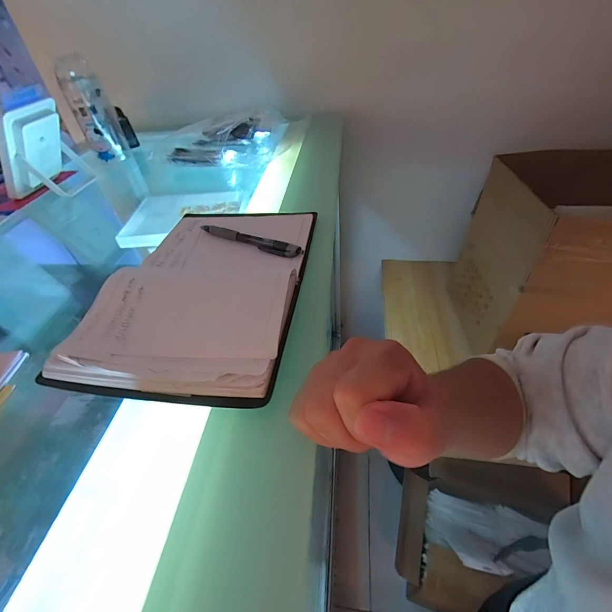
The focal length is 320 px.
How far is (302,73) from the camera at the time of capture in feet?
2.108

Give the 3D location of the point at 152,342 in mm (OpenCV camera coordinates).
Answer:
(-118, 28, 245)

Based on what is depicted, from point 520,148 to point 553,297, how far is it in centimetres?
50.7

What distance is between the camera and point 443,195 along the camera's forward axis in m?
1.018

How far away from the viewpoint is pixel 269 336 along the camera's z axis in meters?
0.235

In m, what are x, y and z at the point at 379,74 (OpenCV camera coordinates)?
(0.138, -0.430, 0.591)

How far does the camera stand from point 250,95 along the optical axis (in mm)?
756

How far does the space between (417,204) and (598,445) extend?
37.07 inches

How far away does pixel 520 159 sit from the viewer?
27.88 inches

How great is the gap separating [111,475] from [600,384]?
2.166 ft

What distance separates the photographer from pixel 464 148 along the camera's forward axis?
2.760ft

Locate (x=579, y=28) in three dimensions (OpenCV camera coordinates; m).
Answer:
(0.475, -0.482, 0.552)

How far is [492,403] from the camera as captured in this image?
27.7 centimetres

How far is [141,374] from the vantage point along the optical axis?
22.6cm

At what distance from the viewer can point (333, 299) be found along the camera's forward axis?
3.709 feet

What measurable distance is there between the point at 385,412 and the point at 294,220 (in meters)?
0.293

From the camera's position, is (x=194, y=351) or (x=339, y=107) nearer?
(x=194, y=351)

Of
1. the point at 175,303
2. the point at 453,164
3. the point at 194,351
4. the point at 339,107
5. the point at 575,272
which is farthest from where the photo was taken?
the point at 453,164

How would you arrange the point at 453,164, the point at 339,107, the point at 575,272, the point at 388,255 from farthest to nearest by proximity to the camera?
the point at 388,255, the point at 453,164, the point at 339,107, the point at 575,272

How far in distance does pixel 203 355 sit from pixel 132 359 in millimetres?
53

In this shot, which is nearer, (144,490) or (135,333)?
(135,333)

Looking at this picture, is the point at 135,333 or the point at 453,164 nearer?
the point at 135,333

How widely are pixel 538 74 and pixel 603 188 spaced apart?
1.027ft
